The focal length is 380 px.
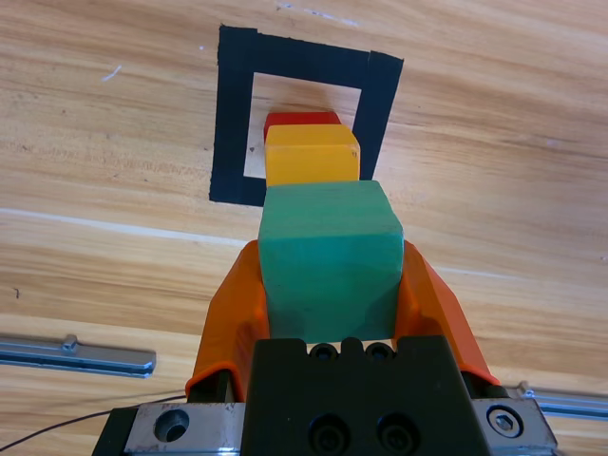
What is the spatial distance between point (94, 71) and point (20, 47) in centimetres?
3.9

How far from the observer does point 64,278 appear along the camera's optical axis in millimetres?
271

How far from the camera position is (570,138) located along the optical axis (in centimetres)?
23.2

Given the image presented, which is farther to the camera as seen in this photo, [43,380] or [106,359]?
[43,380]

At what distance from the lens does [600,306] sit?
0.29m

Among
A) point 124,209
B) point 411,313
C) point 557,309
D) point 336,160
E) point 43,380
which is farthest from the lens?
point 43,380

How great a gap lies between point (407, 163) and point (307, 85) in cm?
7.9

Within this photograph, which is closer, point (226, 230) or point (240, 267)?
point (240, 267)

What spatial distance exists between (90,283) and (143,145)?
0.12 metres

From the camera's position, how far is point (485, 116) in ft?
0.73

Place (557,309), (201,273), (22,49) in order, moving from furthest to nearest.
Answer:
1. (557,309)
2. (201,273)
3. (22,49)

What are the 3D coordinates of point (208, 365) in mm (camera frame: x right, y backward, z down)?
(-22, -88, 32)

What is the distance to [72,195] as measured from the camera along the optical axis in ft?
0.79

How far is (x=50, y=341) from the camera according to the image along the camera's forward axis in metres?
0.30

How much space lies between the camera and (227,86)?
21.3cm

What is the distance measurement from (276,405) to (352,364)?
0.02 metres

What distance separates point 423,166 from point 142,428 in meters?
0.21

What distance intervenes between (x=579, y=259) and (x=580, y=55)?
0.14 metres

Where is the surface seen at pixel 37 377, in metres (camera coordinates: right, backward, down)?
(-0.227, -0.315, 0.125)

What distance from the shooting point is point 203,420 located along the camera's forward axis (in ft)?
0.24

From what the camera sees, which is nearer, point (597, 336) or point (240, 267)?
point (240, 267)

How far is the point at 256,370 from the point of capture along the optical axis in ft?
0.25

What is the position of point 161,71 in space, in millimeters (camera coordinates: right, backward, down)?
(-80, -208, -90)
